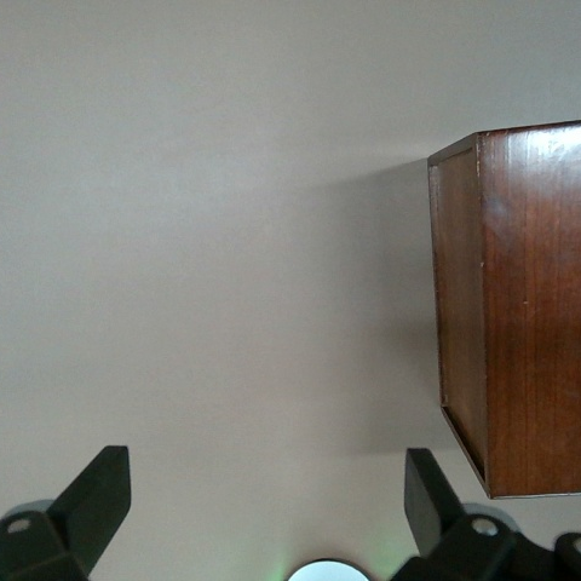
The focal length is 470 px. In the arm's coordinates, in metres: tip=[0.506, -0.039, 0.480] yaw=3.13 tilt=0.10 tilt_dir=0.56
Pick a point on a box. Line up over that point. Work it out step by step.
Box: pixel (554, 217)
Where the gripper would land: (319, 290)
Error right in the picture ≈ 0.211 m
Error up in the picture ≈ 0.090 m
Picture right, in the arm's axes = (cos(yaw), sin(yaw)) = (cos(3.13), sin(3.13)) = (-1.000, 0.012)
Picture up, in the arm's axes = (-sin(yaw), cos(yaw)) = (-0.012, -1.000)
Move = error right × picture right + error up × picture up = 0.211 × (-1.000, 0.012) + 0.090 × (-0.012, -1.000) = (-0.212, -0.087) m
Goal = tip + move = (0.506, -0.039) + (-0.212, -0.087) = (0.294, -0.126) m
Length of the move = √((-0.212)² + (-0.087)²) = 0.229 m
Lined up before the move (within 0.02 m)? 0.229 ≥ 0.02, so no
